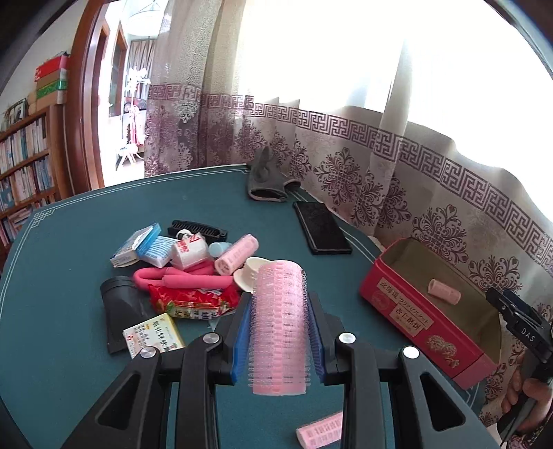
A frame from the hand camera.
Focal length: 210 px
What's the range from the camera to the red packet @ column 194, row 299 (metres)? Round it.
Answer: 0.22 m
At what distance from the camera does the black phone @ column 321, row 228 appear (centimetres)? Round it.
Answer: 40 cm
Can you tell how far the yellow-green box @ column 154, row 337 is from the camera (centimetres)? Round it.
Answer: 15 cm
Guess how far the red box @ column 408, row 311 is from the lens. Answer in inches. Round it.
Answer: 9 in
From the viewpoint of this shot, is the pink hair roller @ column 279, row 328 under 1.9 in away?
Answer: no
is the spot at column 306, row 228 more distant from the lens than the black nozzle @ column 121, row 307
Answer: yes
